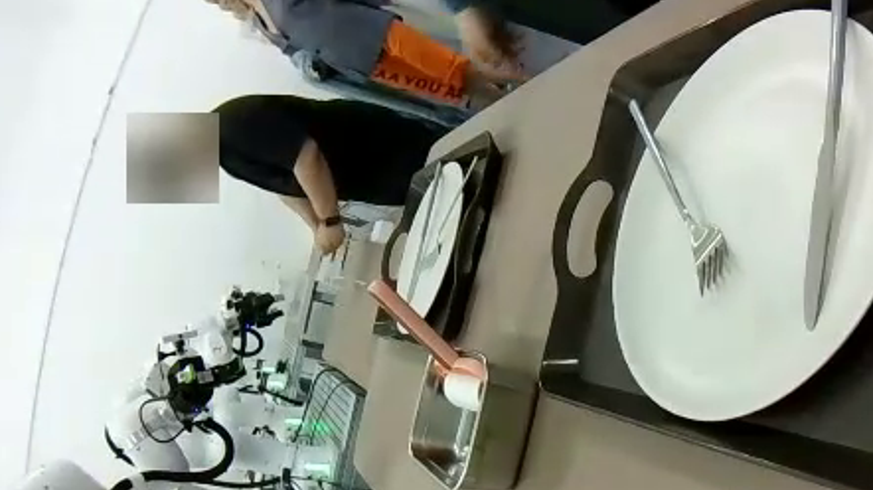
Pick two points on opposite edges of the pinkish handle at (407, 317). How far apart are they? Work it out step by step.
Real span: about 10.8 cm
Edge pixels: (373, 283), (454, 364)
Span in pixels = sqrt((454 - 373)^2 + (364 - 283)^2) = 115 px
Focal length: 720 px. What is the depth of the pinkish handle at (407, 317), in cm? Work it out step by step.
Distance from the camera = focal length * real span / span in pixels = 720 * 10.8 / 115 = 67.6 cm
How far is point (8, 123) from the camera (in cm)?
363.1
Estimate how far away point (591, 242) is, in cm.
62.4
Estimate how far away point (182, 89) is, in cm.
419.4
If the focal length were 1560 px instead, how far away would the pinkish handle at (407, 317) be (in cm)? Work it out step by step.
Distance from the camera = focal length * real span / span in pixels = 1560 * 10.8 / 115 = 146.5 cm
